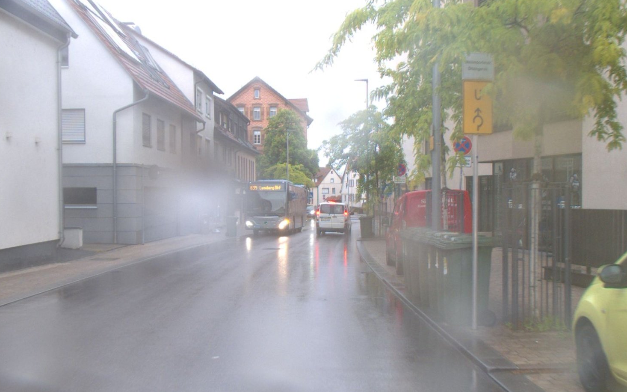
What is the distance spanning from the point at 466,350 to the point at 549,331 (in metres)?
1.07

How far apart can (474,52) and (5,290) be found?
9.27 metres

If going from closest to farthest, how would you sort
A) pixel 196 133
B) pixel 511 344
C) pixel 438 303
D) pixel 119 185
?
pixel 511 344
pixel 438 303
pixel 119 185
pixel 196 133

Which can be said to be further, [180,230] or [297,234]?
[297,234]

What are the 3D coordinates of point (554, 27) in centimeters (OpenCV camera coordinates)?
(269, -180, 790)

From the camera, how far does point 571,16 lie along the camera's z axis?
7.45 metres

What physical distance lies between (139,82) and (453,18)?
2032 cm

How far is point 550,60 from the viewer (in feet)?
25.6

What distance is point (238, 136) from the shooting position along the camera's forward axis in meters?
55.8

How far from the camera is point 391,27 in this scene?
337 inches

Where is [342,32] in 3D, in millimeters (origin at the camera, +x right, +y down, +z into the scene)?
(350, -1873, 8350)

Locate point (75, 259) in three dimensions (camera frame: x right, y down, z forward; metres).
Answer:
(-7.07, 1.80, 20.17)

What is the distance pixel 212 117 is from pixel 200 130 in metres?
7.04

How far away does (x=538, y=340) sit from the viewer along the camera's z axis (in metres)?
7.80

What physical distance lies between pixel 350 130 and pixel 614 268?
30.2m

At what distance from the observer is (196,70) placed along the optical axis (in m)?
38.0

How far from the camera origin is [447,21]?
24.8 ft

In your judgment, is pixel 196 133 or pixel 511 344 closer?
pixel 511 344

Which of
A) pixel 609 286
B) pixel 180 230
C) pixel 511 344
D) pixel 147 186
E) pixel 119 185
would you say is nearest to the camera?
pixel 609 286

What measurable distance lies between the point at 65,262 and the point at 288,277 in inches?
304

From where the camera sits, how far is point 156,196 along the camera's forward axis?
29517 millimetres

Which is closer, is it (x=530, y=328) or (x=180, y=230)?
(x=530, y=328)

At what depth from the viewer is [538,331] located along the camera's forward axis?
8.31 metres
